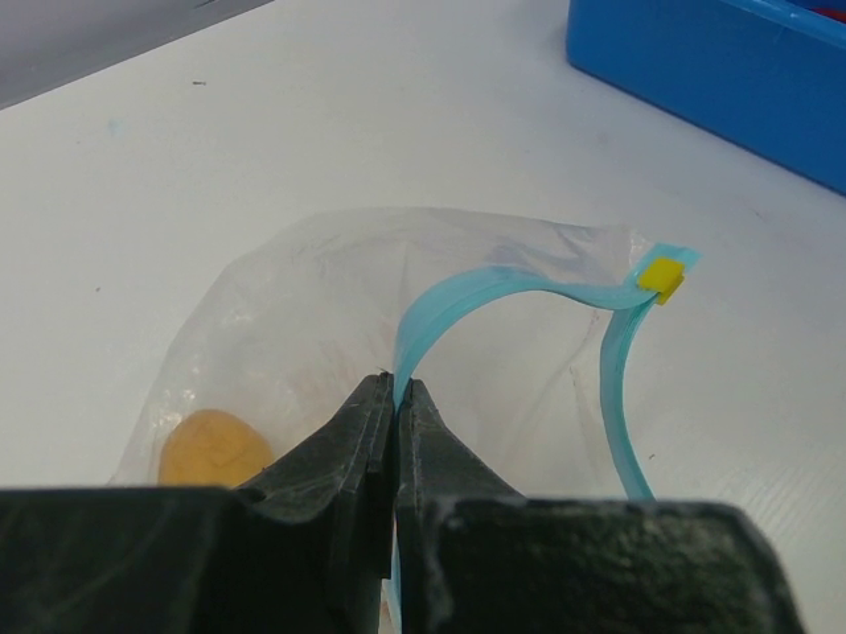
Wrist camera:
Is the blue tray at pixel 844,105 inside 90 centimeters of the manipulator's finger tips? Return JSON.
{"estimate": true}
